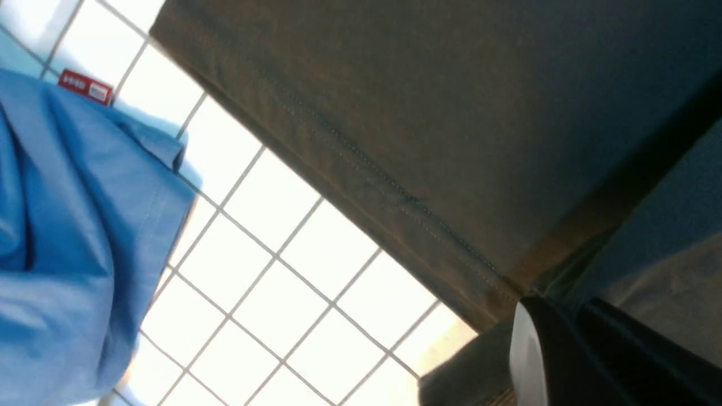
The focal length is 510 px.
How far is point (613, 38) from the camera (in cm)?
20.2
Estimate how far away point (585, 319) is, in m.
0.105
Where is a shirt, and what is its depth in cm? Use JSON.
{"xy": [423, 113], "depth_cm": 22.5}
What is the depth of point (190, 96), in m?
0.253
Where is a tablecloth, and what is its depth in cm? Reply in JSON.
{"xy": [271, 304], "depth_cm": 27.1}
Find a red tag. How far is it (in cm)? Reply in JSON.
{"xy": [84, 87], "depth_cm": 26.3}
